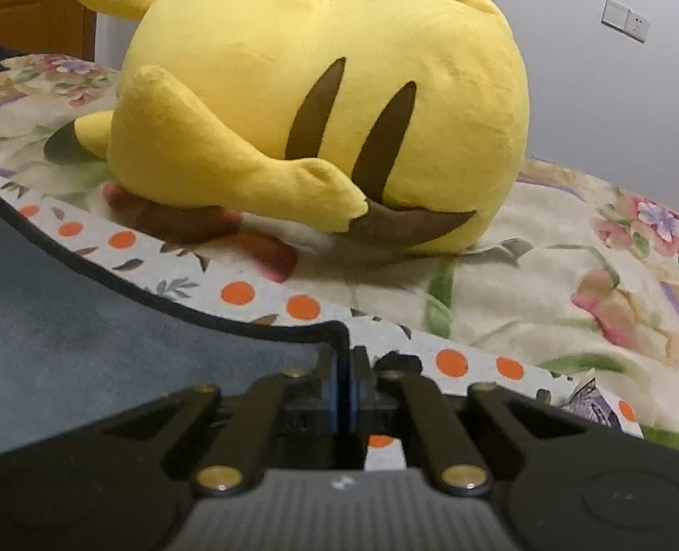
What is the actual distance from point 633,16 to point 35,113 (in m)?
1.584

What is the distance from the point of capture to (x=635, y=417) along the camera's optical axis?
23.7cm

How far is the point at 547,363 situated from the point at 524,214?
245mm

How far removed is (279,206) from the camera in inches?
11.07

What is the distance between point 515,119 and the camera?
0.276m

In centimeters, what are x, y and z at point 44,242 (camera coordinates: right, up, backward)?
(-20.3, 2.0, -23.4)

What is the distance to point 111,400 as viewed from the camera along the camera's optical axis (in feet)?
0.536

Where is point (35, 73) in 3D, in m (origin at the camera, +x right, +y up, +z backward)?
(-0.567, 0.365, -0.550)

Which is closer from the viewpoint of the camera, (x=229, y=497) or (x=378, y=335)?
(x=229, y=497)

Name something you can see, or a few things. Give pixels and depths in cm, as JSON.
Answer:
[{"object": "towel", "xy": [61, 312], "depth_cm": 19.6}, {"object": "floral bedspread", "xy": [596, 282], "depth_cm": 38.3}]

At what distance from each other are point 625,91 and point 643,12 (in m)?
0.298

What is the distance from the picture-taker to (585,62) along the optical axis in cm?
104.0

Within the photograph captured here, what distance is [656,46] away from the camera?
3.006ft

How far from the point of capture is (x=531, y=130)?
122.5 centimetres

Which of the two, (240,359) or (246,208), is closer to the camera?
(240,359)

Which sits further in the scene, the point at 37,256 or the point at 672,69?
the point at 672,69

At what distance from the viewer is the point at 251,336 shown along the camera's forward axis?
22.1 cm

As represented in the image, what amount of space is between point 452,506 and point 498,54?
0.311 metres
